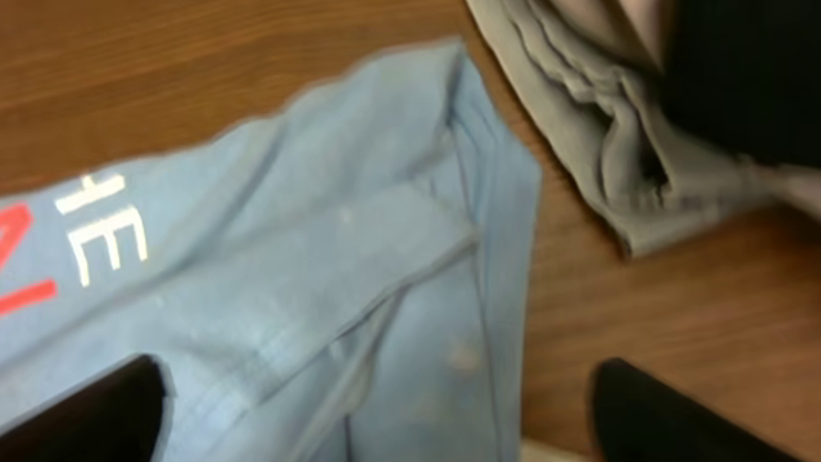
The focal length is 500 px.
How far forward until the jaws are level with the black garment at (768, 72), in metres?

Close to 0.031 metres.

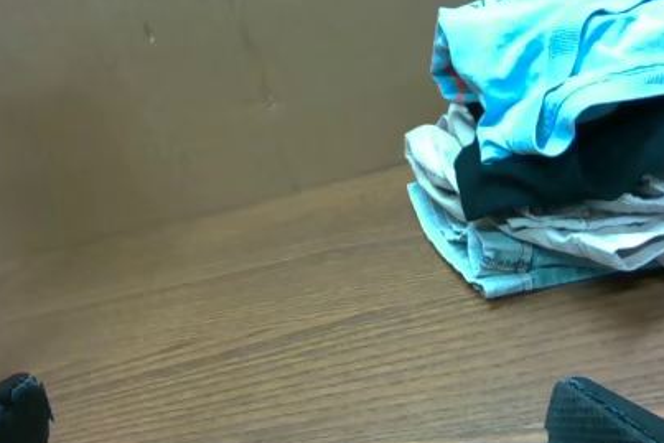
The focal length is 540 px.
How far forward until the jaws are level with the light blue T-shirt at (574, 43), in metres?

Close to 0.255 metres.

